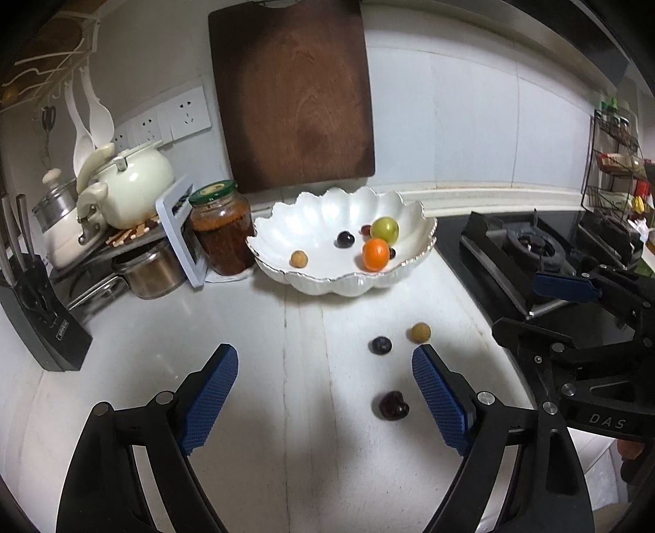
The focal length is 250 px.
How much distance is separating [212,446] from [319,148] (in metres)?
0.469

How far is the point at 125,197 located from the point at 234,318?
0.872ft

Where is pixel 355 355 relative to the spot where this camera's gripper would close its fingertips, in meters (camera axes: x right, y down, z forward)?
(0.035, 0.051, 0.139)

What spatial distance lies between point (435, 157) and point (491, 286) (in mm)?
312

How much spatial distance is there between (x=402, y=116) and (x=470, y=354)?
0.436 metres

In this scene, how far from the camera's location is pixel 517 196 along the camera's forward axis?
0.508m

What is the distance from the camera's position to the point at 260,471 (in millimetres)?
176

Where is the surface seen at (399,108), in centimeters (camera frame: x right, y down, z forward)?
(14.6, -33.0, 39.4)

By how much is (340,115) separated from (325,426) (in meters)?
0.456

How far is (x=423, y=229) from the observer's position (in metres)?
0.367

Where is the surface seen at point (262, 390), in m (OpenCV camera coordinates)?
(-0.066, 0.120, 0.246)

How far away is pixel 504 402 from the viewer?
0.188 m

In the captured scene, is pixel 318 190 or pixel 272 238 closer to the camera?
pixel 272 238

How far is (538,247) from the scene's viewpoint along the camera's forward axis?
0.297 meters

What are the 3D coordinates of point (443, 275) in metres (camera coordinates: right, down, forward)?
(0.179, -0.004, 0.351)

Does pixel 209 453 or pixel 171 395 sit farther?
pixel 209 453

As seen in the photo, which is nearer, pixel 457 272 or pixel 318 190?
pixel 457 272

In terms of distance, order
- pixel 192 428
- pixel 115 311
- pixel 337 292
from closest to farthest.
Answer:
pixel 192 428, pixel 337 292, pixel 115 311

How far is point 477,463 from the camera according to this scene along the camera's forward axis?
4.3 cm

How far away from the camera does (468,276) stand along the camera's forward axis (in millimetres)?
337

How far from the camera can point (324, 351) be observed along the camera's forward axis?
0.914ft

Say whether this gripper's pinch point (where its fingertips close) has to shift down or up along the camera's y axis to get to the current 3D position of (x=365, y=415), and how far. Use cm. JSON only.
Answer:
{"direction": "down", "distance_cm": 9.6}

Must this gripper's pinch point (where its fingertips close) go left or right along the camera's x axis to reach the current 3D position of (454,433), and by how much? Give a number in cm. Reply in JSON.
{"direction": "right", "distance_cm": 4.4}

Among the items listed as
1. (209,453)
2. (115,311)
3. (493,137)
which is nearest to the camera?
(209,453)

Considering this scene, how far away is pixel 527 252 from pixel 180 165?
0.643 meters

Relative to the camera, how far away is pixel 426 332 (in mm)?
260

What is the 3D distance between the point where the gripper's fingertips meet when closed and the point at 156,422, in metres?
0.091
